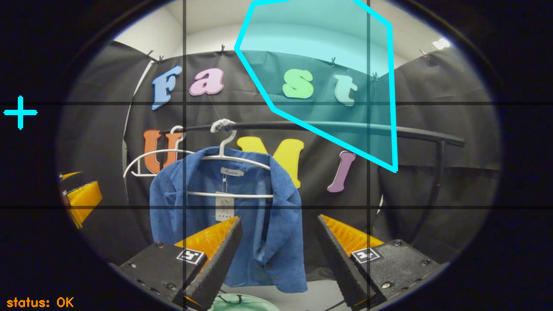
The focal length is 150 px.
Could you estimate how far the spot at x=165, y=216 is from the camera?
0.239 meters
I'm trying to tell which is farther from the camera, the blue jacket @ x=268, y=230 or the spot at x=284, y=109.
the spot at x=284, y=109
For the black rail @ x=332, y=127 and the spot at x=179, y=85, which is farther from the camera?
the spot at x=179, y=85
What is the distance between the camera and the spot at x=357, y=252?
0.065 meters
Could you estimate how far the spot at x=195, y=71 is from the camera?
0.703 meters
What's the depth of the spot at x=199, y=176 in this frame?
0.298 meters
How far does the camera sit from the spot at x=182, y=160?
0.273 meters
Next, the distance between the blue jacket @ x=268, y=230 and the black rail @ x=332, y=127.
0.313 meters
